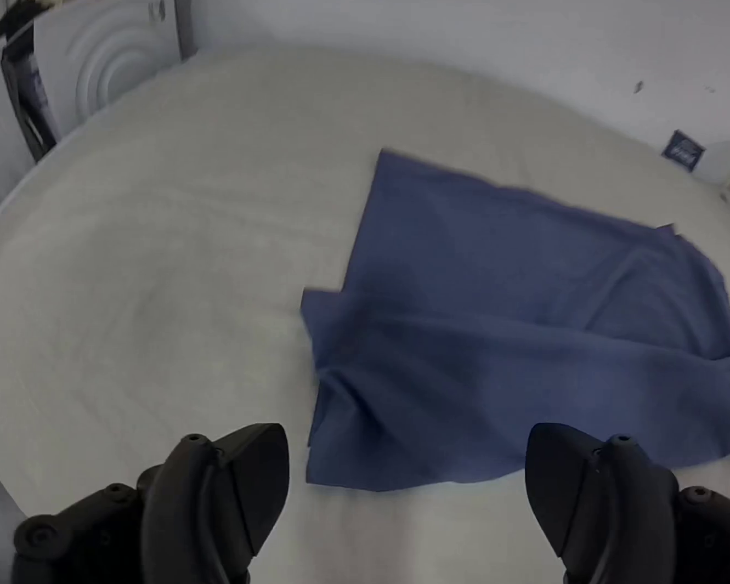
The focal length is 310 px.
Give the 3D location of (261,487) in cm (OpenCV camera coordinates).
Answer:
(-3.3, 6.0, 8.2)

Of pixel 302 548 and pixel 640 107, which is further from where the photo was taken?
pixel 640 107

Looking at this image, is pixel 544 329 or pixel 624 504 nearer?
pixel 624 504

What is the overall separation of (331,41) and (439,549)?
119.7 cm

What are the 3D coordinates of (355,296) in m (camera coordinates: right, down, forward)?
(-0.008, 0.004, 0.263)

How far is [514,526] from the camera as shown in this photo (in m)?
0.165

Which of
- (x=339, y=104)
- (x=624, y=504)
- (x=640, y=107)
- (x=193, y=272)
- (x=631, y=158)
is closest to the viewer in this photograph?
(x=624, y=504)

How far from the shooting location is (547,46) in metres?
0.626

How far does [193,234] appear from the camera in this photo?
0.292 m

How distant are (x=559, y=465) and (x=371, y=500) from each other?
0.147m

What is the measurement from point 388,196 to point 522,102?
58.6 cm

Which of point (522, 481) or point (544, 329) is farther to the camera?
point (544, 329)

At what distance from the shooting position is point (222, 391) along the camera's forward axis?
21.3 cm

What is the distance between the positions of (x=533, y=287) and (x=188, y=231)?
35.9cm

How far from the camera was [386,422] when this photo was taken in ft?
0.673

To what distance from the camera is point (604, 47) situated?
0.546 metres

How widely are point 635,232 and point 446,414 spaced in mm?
428

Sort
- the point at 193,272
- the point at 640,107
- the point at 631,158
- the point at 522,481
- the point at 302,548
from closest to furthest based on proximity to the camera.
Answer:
the point at 302,548 < the point at 522,481 < the point at 193,272 < the point at 631,158 < the point at 640,107

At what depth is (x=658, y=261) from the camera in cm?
33.0

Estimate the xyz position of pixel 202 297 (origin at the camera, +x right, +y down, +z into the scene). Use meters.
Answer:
(-0.144, 0.005, 0.254)

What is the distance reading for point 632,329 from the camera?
0.262 metres

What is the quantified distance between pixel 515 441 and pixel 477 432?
32 mm

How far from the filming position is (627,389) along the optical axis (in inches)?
8.85
